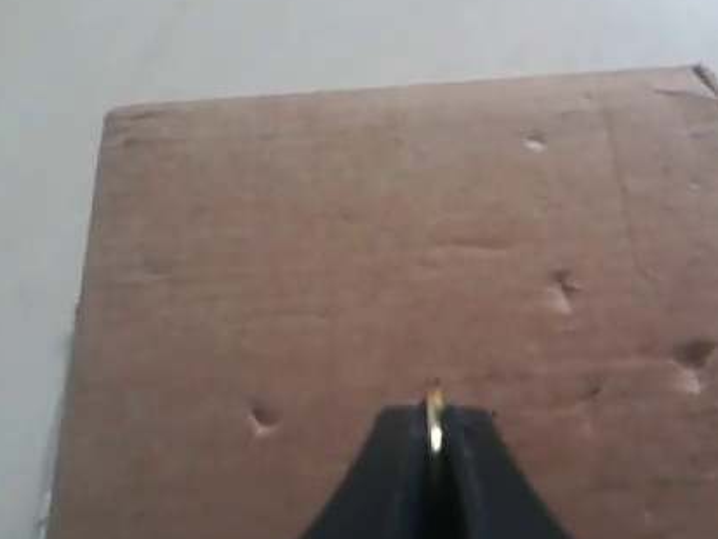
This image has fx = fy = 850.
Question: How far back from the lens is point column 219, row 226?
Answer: around 17.8 centimeters

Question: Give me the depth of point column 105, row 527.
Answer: around 15.9 centimeters

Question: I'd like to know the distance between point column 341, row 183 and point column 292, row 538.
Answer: around 7.0 centimeters

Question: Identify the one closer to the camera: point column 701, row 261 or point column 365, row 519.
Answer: point column 365, row 519

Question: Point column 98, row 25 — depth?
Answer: around 34.4 centimeters

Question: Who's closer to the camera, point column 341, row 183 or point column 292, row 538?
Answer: point column 292, row 538

